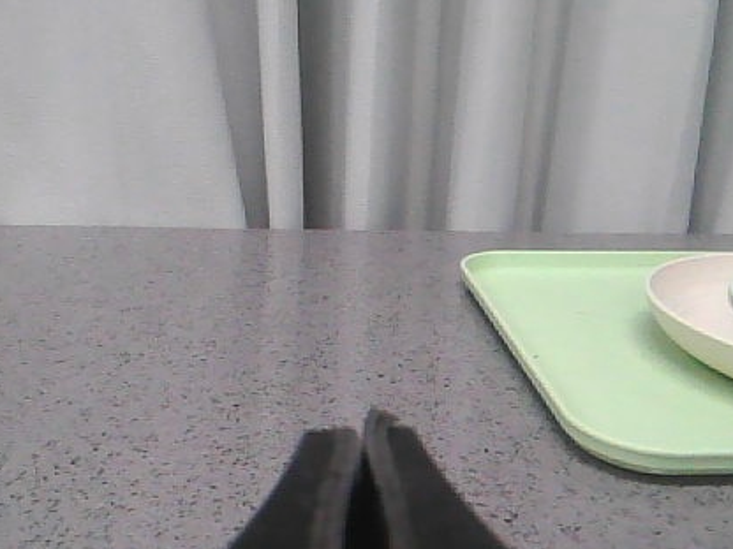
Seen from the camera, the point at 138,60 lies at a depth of 59.4 cm.
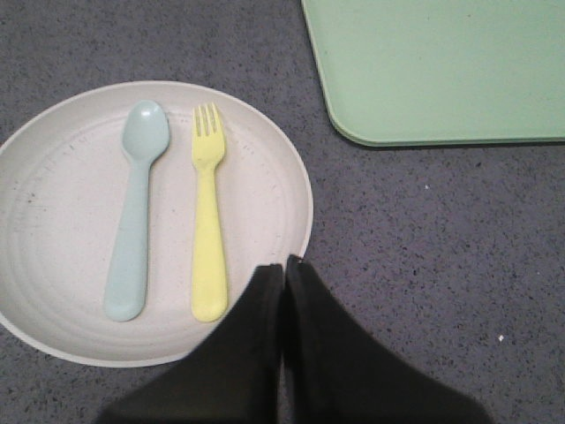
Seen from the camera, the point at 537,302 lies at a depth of 28.2 cm.
